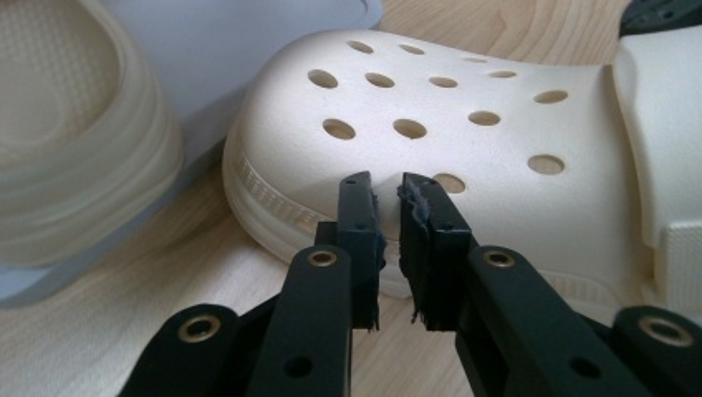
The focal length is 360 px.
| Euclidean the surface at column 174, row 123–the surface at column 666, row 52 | 0.17 m |
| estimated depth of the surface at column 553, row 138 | 0.10 m |
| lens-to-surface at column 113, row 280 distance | 0.14 m |
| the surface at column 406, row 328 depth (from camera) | 0.15 m |
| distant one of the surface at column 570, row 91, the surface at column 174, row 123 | the surface at column 174, row 123 |
